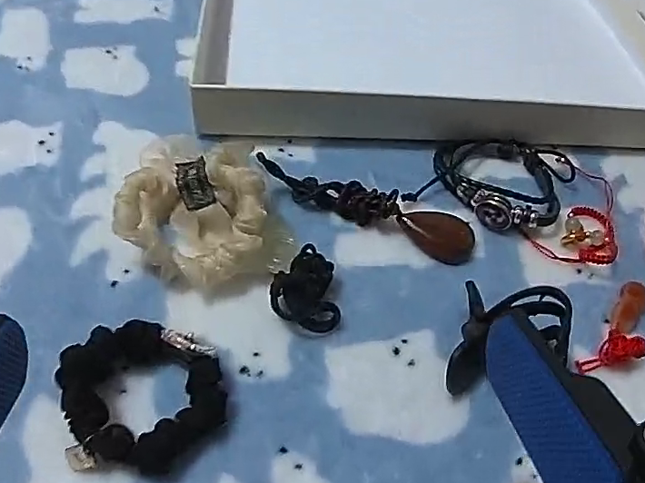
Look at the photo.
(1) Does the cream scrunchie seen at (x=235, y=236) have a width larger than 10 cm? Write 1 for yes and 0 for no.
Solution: 0
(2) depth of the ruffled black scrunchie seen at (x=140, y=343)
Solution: 21.2 cm
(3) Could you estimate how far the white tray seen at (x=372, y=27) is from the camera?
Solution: 38.0 cm
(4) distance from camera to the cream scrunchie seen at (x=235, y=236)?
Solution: 23.6 cm
